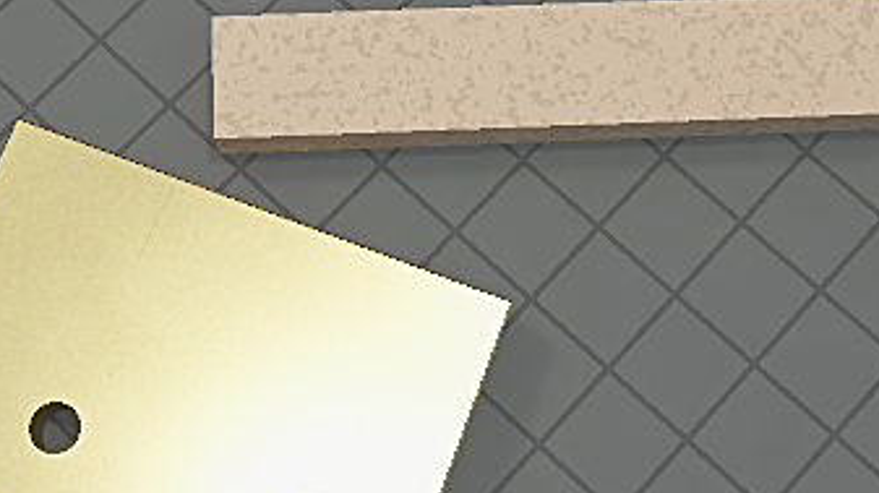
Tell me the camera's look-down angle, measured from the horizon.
76°
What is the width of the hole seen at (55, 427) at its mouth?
8 millimeters
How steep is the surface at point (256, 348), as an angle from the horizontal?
0°
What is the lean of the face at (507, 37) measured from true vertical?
90°
